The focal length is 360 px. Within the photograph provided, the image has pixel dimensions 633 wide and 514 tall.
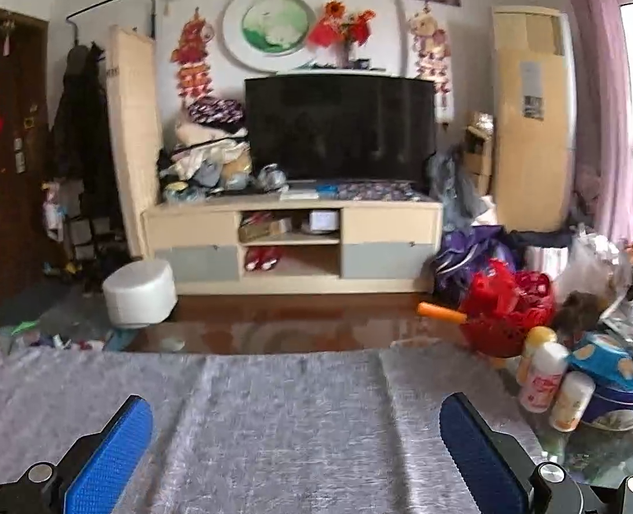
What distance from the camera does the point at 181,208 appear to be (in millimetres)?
1682

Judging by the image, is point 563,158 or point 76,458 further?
point 563,158

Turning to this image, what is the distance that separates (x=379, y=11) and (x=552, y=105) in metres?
1.145

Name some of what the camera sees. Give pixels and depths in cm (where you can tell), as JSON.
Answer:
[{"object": "blue tin", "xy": [614, 411]}, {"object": "red basket", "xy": [508, 308], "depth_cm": 58.0}]

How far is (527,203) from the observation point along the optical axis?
170.9 centimetres

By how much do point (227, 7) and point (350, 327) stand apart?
202.3cm

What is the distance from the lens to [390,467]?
0.376 metres

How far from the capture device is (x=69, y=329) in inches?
56.03

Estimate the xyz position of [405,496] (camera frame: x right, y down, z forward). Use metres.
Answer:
(0.107, 0.269, 0.331)

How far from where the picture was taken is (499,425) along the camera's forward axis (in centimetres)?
42.9

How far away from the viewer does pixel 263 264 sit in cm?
185.8

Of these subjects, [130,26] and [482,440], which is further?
[130,26]

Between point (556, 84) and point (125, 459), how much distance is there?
2.131 m

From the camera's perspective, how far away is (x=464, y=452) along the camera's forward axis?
0.282ft

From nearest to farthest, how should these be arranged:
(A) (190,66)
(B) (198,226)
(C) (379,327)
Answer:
(C) (379,327)
(B) (198,226)
(A) (190,66)

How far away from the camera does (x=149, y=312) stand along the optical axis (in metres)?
1.392

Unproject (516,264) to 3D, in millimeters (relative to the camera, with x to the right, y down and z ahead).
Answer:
(1033, 10, 1639)

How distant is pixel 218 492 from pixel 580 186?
7.086 feet
